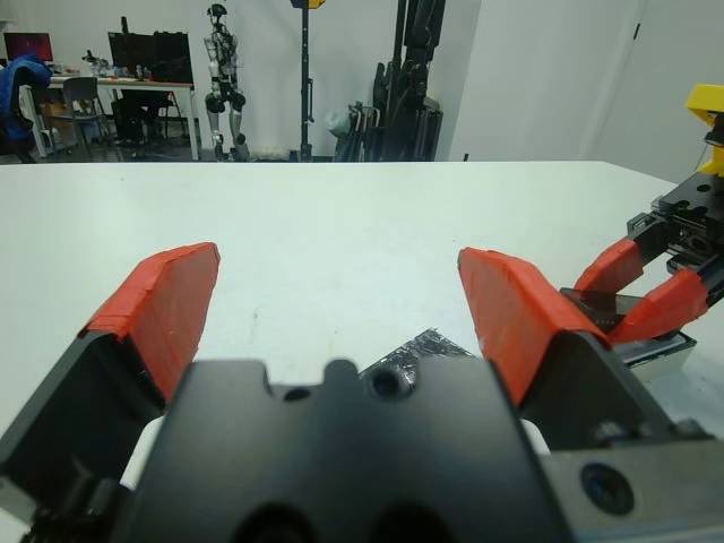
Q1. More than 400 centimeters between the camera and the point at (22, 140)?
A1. No

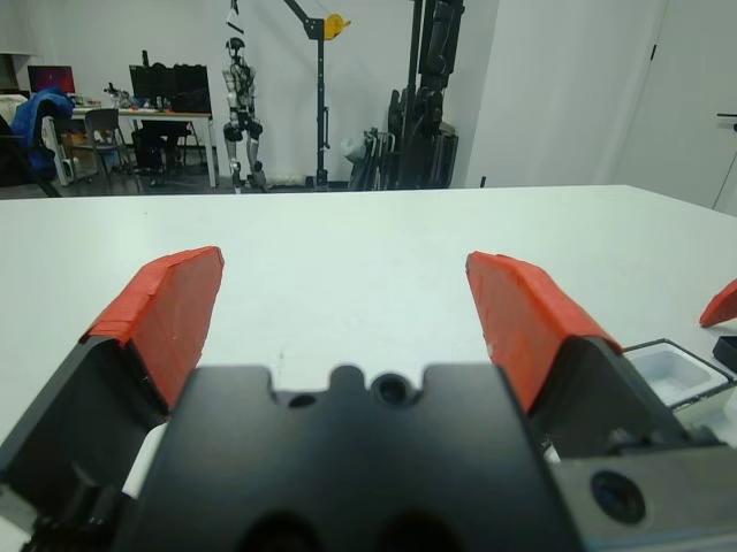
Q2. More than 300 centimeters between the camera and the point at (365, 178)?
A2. No

